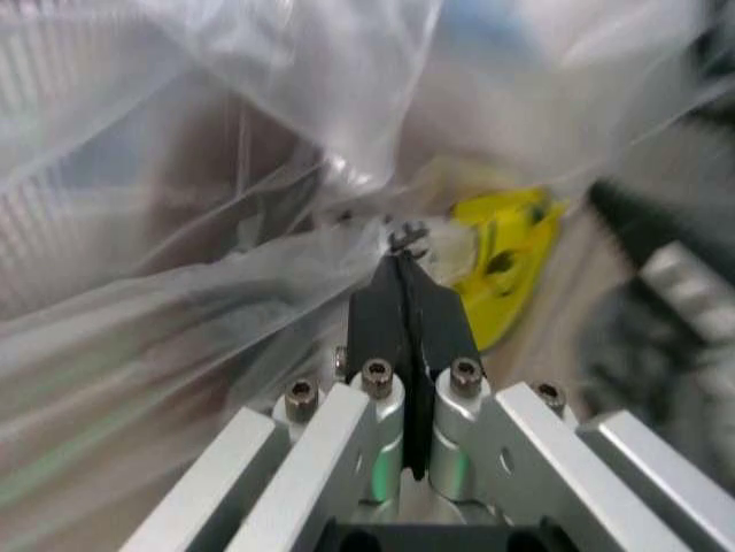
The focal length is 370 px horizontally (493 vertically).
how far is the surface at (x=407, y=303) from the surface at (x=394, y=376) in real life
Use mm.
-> 28 millimeters
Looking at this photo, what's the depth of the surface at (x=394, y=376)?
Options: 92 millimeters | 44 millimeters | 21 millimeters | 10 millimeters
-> 92 millimeters
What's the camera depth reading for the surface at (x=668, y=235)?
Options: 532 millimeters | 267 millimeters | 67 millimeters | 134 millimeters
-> 134 millimeters
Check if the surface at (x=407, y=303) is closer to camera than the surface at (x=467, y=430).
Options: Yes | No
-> No
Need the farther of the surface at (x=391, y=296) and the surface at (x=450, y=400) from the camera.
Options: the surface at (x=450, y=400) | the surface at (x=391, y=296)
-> the surface at (x=391, y=296)
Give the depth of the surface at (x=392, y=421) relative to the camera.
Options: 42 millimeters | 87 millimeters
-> 87 millimeters
